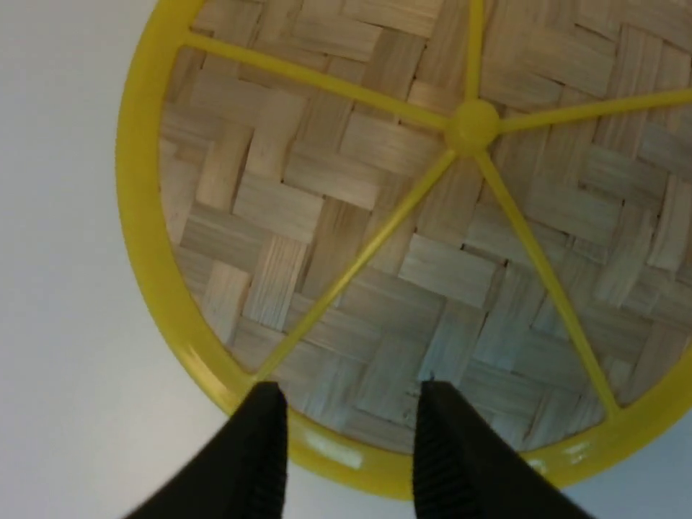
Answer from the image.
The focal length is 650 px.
[request] How far is the surface at (246,240) from the surface at (305,184)?
[reply] about 26 mm
[request] I'd like the distance from the camera to the surface at (246,240).
[reply] about 205 mm
[request] Find the distance between the surface at (423,151) and the camera.
[reply] about 197 mm
[request] Give me the depth of the surface at (348,334).
[reply] about 202 mm
[request] depth of the surface at (282,26)
[reply] about 212 mm
[request] In this picture, how far from the camera is the surface at (406,413)?
[reply] about 204 mm
[request] What's the distance from my viewpoint to the surface at (305,184)?
[reply] about 202 mm
[request] distance from camera to the surface at (617,267)?
[reply] about 202 mm
